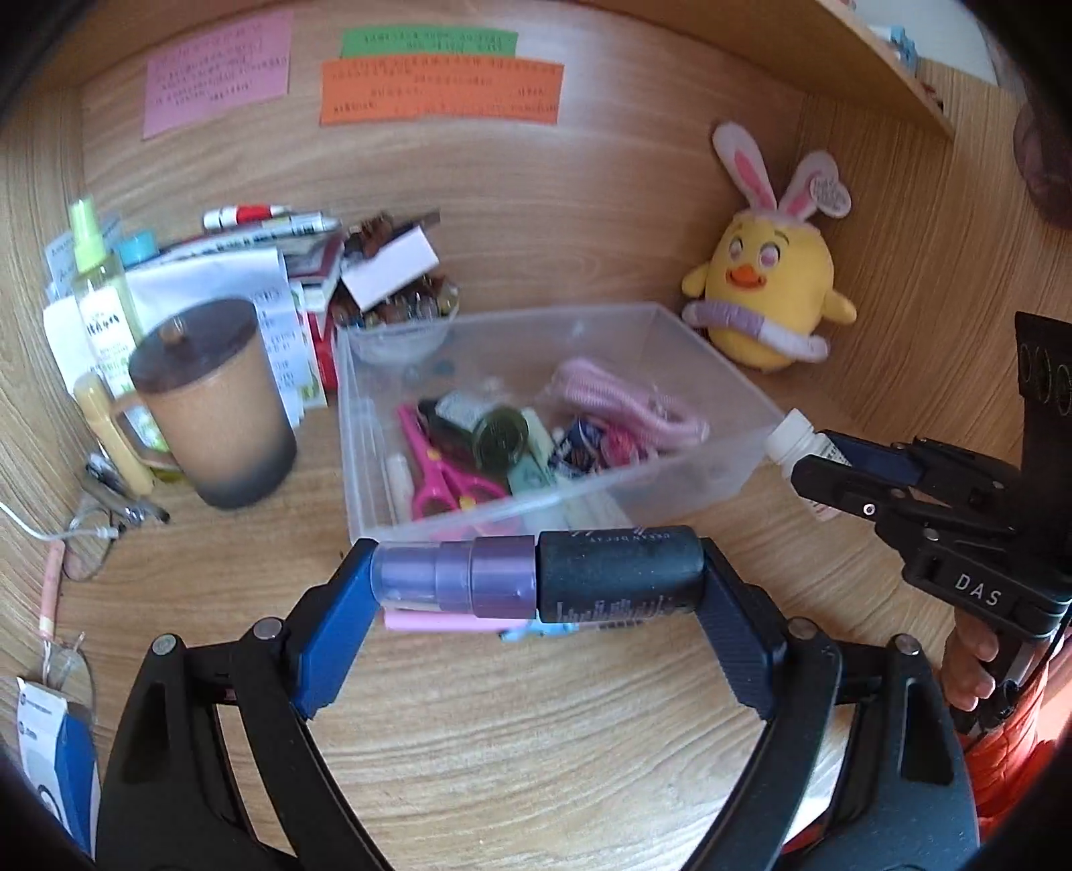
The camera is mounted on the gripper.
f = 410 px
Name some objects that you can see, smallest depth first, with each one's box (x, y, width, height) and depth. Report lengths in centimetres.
1. brown mug with lid: [111, 299, 186, 210], 15.5 cm
2. pink scissors: [397, 406, 111, 114], 23.9 cm
3. pink braided cable: [549, 358, 161, 93], 25.5 cm
4. clear plastic bin: [336, 304, 447, 237], 30.8 cm
5. yellow plush toy: [682, 123, 174, 249], 34.1 cm

